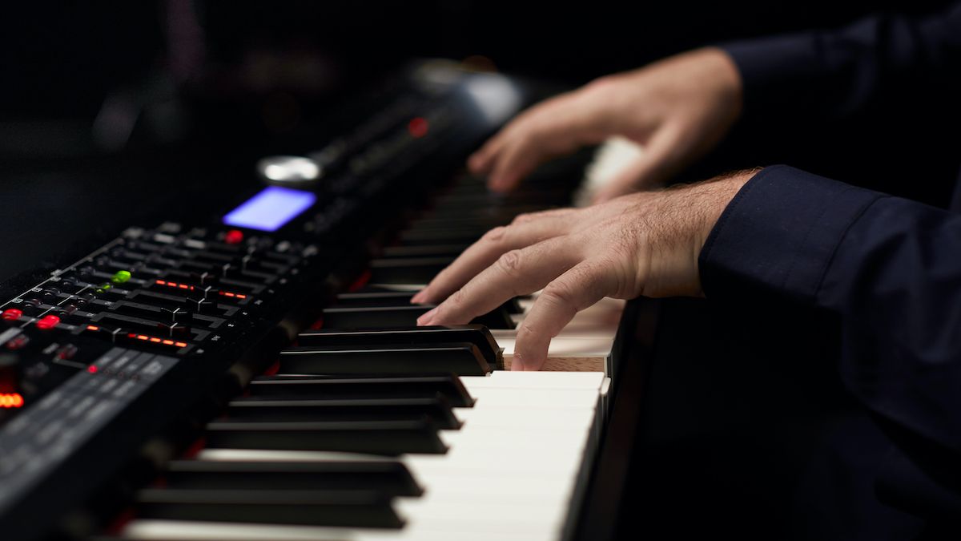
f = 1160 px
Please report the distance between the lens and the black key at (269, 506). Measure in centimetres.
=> ~36.3 cm
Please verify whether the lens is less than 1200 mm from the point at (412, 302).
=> Yes
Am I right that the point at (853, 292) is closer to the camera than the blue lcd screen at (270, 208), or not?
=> Yes
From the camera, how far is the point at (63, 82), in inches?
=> ~25.1 in
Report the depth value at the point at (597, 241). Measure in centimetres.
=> ~46.7 cm
